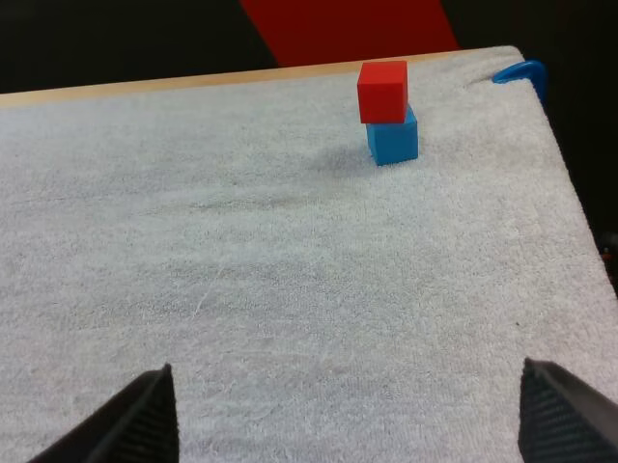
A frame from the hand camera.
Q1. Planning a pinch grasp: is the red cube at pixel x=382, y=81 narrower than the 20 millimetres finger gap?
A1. no

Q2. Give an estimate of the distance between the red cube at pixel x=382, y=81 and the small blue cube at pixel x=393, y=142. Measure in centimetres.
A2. 5.8 centimetres

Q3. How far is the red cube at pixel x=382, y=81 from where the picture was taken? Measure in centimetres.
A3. 49.9 centimetres

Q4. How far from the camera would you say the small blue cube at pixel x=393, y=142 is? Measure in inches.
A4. 21.0 inches

